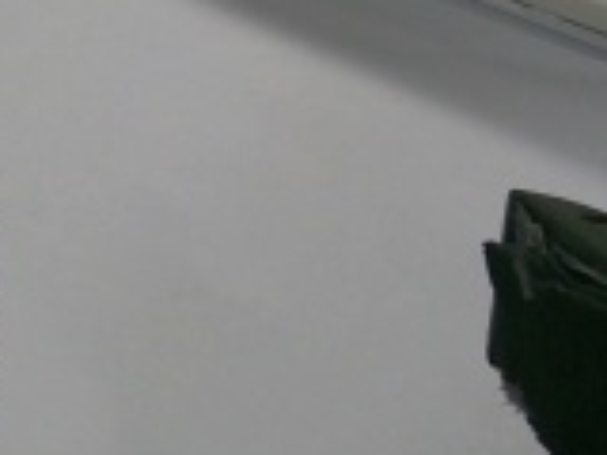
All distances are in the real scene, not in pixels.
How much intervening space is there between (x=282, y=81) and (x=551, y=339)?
0.587 ft

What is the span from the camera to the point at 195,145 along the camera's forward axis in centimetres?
24.5

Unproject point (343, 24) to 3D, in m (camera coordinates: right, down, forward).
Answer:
(0.012, -0.066, 0.270)

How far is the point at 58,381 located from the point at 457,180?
120 millimetres

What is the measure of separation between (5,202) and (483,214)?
13.5cm

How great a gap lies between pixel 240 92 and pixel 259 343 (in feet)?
0.279

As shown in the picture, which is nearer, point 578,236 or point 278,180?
point 578,236

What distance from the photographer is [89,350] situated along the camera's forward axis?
20.9 centimetres

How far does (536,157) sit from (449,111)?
28 mm

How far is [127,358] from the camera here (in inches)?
8.18

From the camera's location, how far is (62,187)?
237 mm

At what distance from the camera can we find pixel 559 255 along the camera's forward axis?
0.302 feet

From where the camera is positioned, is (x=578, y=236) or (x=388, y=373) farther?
(x=388, y=373)

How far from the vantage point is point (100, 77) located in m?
0.261

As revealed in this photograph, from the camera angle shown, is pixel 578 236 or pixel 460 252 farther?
pixel 460 252

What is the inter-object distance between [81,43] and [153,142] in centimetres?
5.3

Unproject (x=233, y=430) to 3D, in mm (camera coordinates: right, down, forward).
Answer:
(-17, 48, 198)

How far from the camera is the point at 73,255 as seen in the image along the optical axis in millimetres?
224

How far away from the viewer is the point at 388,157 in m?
0.241

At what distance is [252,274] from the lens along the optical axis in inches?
8.69

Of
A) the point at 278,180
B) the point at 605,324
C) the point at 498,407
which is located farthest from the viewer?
the point at 278,180

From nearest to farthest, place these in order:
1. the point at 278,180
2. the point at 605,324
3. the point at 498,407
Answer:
the point at 605,324, the point at 498,407, the point at 278,180

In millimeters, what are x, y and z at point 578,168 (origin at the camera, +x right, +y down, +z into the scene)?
(73, -16, 237)
